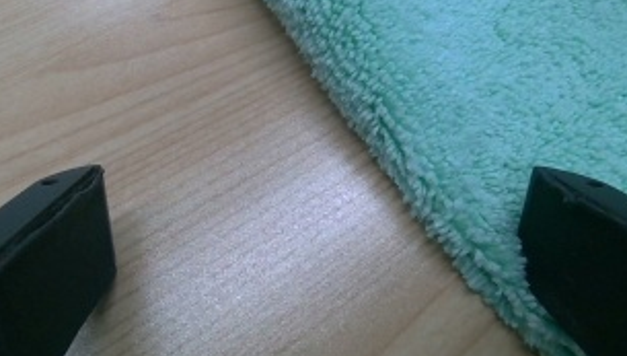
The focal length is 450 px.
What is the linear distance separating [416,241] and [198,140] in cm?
5.7

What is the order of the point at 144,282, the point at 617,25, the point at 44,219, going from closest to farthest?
the point at 44,219 < the point at 144,282 < the point at 617,25

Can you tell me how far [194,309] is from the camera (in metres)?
0.09

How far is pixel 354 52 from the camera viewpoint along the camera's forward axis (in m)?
0.10

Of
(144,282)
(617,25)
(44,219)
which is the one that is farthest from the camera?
(617,25)

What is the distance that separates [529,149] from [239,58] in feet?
0.25

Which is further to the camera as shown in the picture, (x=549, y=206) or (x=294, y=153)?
(x=294, y=153)

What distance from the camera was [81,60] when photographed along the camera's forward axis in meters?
0.12

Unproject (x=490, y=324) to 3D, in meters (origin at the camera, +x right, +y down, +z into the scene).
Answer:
(0.037, 0.031, 0.096)

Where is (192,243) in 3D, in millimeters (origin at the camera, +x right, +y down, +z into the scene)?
(-27, 15, 98)

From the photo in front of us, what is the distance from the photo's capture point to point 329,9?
0.351 feet

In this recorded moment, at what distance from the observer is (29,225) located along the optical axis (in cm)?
6.3

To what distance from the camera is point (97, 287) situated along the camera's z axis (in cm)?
7.9

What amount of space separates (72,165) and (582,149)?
0.12m

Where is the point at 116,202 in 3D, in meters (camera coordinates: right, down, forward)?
(-0.046, 0.006, 0.101)

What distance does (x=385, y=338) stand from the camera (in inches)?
3.65

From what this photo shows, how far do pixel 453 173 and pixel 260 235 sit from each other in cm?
4.4

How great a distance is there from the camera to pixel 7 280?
56 millimetres

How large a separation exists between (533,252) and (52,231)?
85mm

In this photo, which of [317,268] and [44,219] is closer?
[44,219]

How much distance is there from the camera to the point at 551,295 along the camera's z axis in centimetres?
8.3

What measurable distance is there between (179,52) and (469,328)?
100mm
